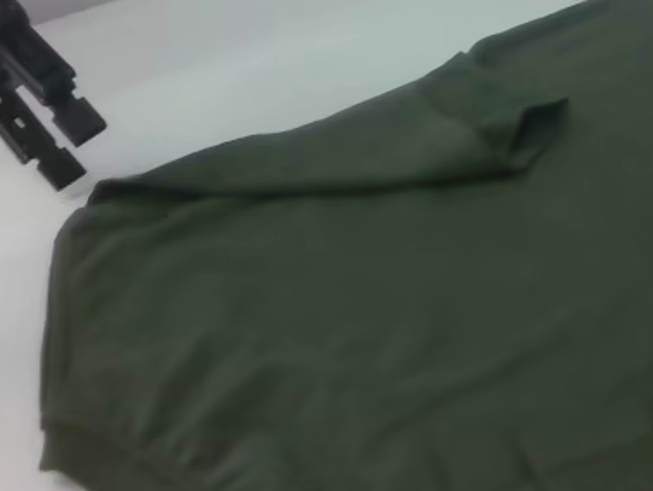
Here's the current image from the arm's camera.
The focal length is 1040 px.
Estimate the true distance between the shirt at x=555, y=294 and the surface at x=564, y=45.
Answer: 25.4 cm
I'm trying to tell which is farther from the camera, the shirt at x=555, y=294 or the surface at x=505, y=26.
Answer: The surface at x=505, y=26
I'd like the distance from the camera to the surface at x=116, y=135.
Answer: 66.1 cm
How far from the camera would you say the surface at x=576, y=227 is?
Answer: 48.1 cm
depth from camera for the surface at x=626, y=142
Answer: 53.3 cm
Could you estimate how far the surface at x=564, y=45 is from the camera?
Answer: 64.4 cm
